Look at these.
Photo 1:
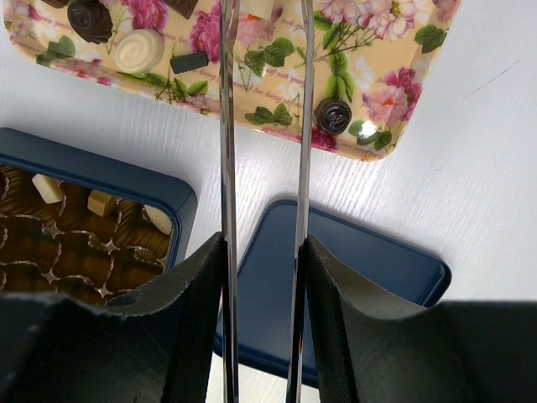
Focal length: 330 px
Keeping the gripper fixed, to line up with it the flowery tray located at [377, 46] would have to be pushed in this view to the left.
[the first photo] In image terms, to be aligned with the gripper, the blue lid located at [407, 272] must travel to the left.
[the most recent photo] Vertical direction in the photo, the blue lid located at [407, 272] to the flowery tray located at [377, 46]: up.
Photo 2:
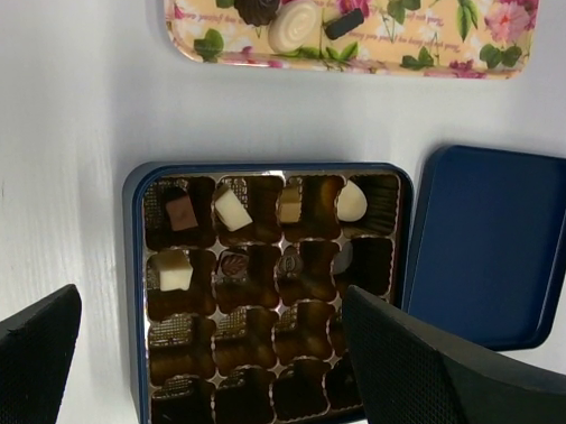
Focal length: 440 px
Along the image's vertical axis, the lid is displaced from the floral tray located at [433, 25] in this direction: down.
